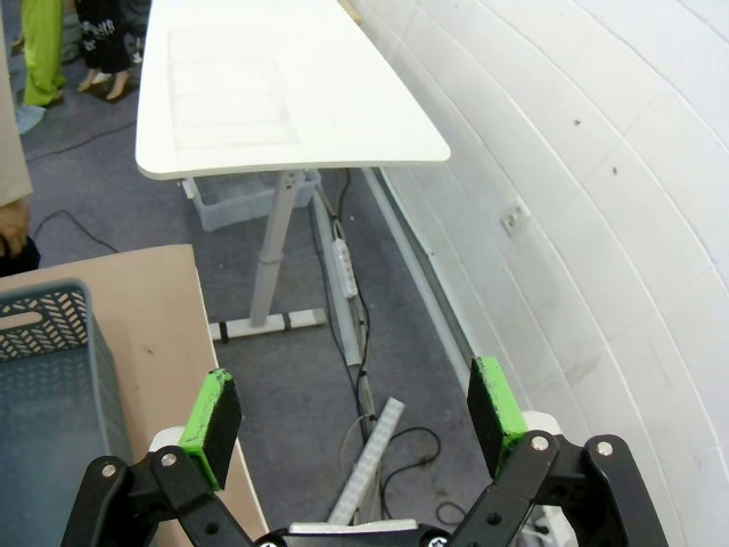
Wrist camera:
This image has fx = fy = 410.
Compute the depth of the white table at x=275, y=92 in camera coordinates. No need to be exact. 0.8 m
Compute the depth of the point at x=350, y=74 in camera coordinates. No need to be exact. 0.9 m
Compute the depth of the point at x=478, y=304 in camera coordinates. No need to be exact. 1.6 m
